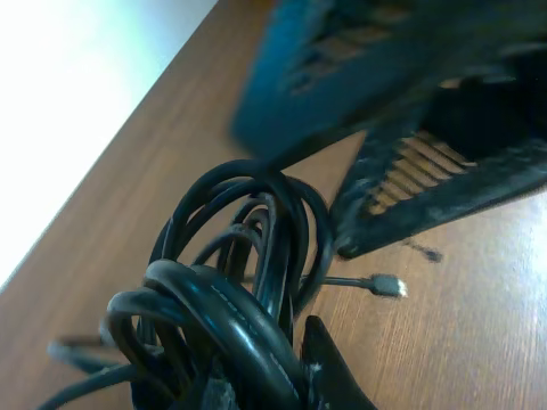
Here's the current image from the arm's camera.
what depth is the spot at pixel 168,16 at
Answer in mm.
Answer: 689
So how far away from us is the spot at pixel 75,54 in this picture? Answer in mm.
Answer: 544
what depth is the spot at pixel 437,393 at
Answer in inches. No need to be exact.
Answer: 12
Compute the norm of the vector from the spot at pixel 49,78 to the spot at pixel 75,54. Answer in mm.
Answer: 57
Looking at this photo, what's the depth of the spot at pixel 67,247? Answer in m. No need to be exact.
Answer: 0.51
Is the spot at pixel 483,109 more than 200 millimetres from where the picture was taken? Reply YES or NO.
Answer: NO.
